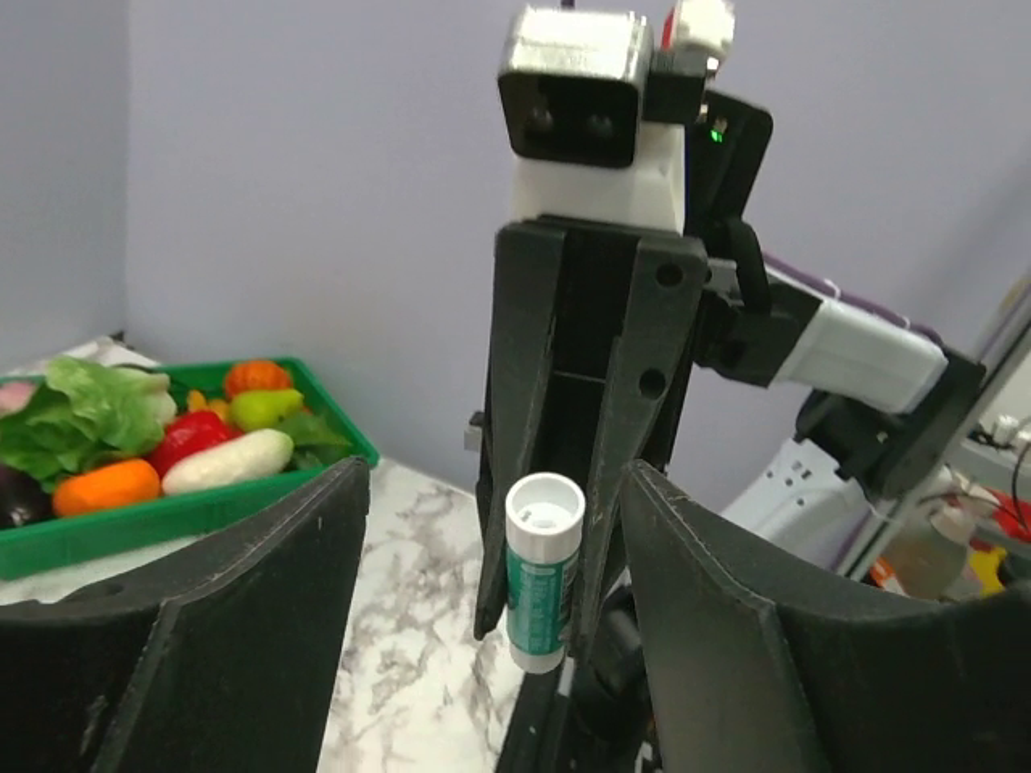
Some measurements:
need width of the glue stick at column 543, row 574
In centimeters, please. 1.7 centimeters.
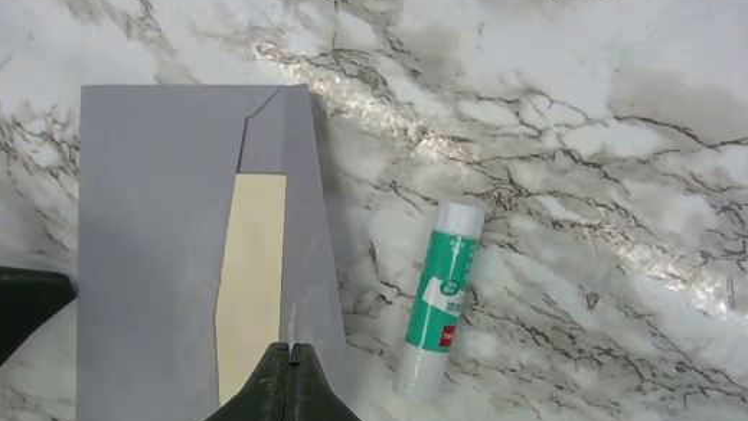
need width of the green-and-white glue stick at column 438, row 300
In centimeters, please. 1.8 centimeters.
